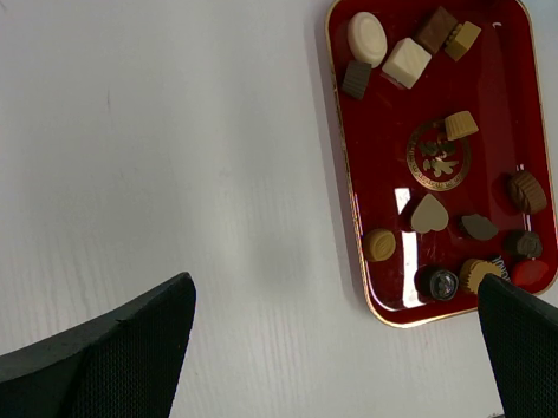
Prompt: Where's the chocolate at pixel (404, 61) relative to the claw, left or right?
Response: For alignment with the chocolate at pixel (404, 61), the direction of travel is right.

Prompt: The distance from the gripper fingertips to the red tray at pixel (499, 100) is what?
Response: The distance separating the red tray at pixel (499, 100) from the fingertips is 28.1cm.

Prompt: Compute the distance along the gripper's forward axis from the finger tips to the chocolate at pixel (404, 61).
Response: Only counting the approach direction, the chocolate at pixel (404, 61) is forward of the fingertip plane by 22.2cm.

